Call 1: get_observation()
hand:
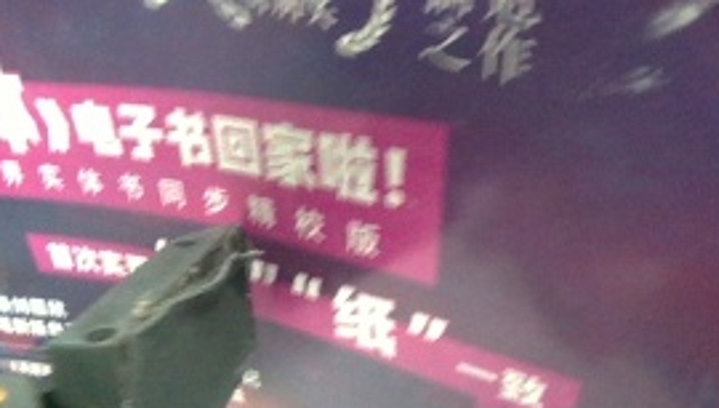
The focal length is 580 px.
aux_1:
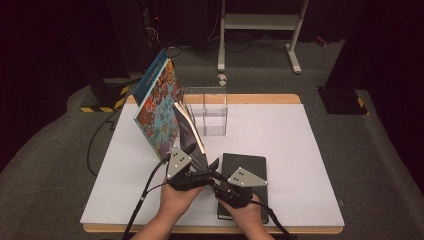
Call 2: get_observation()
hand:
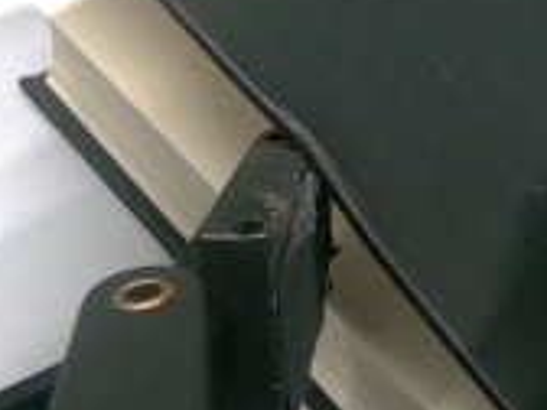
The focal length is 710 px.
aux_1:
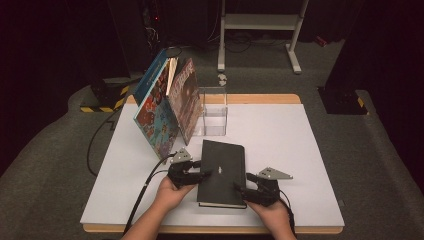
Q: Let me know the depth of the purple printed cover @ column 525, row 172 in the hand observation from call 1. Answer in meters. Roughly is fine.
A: About 0.08 meters.
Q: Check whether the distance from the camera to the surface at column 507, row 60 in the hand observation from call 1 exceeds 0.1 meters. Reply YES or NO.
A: NO.
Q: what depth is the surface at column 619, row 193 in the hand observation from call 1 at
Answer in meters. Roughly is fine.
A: About 0.08 meters.
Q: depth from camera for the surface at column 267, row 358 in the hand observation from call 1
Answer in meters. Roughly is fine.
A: About 0.11 meters.
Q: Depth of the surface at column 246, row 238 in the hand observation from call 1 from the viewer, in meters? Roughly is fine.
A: About 0.09 meters.
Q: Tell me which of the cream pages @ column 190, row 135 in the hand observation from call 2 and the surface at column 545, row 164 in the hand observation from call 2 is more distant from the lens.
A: The cream pages @ column 190, row 135 in the hand observation from call 2.
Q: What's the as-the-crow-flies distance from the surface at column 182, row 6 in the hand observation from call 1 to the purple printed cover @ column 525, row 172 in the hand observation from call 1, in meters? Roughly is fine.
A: About 0.06 meters.
